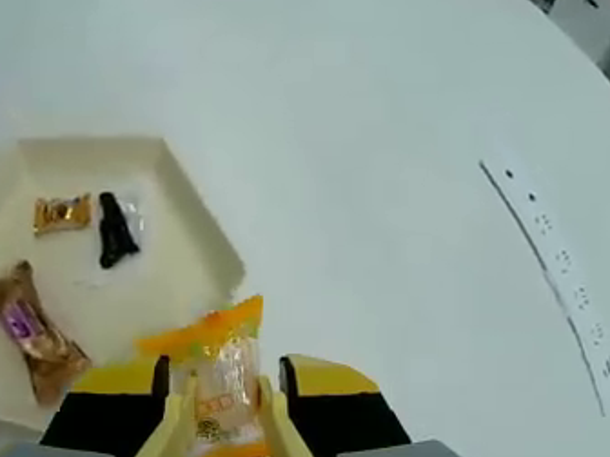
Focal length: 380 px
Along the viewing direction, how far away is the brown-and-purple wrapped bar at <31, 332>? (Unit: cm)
Looks like 17.4 cm.

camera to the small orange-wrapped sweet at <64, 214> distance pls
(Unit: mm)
It's about 225 mm away.

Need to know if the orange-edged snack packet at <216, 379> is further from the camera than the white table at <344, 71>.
no

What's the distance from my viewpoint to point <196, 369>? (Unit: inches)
Approximately 5.0 in.

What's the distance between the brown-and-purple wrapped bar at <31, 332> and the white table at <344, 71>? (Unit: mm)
About 358 mm, straight-line.

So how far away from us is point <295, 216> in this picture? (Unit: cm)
Looks like 27.9 cm.

